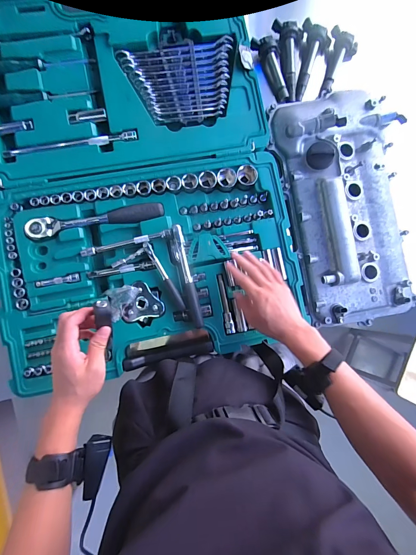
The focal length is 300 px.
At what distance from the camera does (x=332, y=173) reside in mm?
604

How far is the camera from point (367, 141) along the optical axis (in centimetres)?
61.6

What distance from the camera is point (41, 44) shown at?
567 mm

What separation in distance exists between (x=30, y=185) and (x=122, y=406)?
0.423 m

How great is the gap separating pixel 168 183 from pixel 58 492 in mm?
502

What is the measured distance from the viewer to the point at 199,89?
0.595 metres

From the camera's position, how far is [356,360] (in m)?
1.594

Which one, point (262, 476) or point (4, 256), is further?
point (4, 256)

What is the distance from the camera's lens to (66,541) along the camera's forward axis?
34.8cm

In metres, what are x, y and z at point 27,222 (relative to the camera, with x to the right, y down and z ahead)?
(-0.335, -0.103, 0.548)

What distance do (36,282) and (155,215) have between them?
24.7 centimetres

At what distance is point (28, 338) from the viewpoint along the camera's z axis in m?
0.530

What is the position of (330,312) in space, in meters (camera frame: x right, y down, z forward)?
(0.249, 0.071, 0.597)

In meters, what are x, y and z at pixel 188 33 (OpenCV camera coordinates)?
(-0.039, -0.495, 0.600)

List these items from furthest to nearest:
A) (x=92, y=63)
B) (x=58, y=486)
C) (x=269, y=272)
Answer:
(x=92, y=63) → (x=269, y=272) → (x=58, y=486)

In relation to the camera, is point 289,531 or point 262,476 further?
point 262,476

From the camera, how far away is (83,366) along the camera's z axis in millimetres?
390

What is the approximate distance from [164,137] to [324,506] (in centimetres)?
60.8

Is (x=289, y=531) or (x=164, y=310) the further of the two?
(x=164, y=310)

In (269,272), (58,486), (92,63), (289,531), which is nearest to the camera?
(289,531)

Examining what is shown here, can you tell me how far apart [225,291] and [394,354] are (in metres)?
1.297

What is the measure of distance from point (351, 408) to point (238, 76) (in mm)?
631

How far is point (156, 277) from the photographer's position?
0.562 meters
